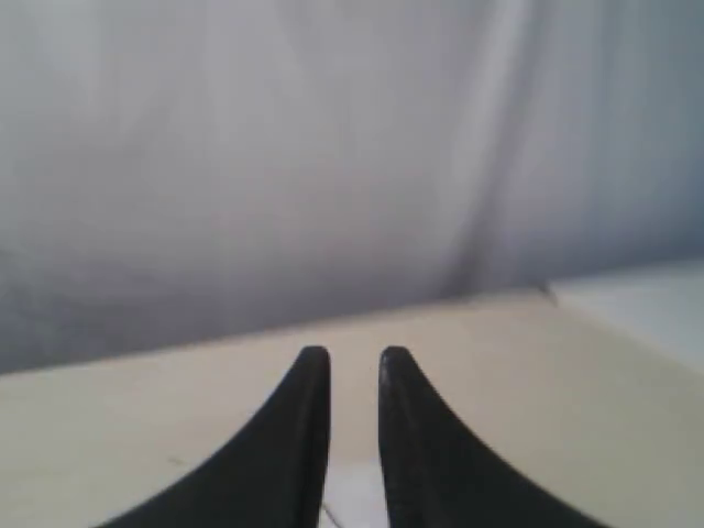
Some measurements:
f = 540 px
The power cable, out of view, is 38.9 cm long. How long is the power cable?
38.9 cm
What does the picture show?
A blurry view of two dark gripper fingers over a pale tan surface, with a greyish curtain-like backdrop behind it.
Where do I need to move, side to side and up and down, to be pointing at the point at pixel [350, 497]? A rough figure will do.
0 inches left, 13 inches down
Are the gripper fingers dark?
Yes, they're black.
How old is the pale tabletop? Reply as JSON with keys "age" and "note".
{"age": null, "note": "The photo can't show how old the tabletop is."}
